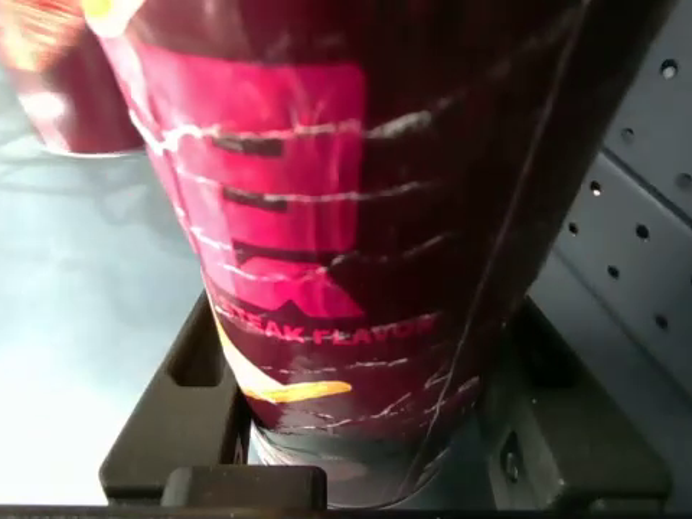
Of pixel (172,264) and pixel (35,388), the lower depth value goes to pixel (35,388).
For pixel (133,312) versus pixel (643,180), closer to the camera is pixel (643,180).
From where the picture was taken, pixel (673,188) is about 165 millimetres away.
